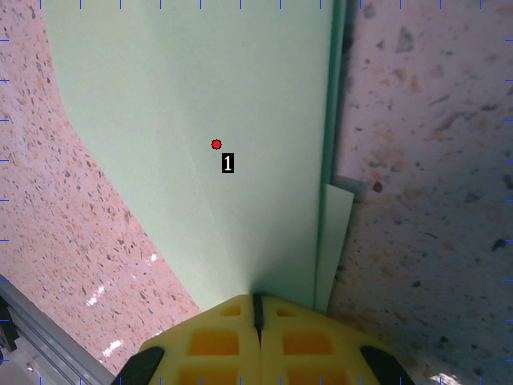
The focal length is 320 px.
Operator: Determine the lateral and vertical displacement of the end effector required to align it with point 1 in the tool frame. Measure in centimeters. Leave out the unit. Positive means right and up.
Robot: -1.2, 4.9
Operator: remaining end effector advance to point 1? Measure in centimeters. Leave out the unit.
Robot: 0.9
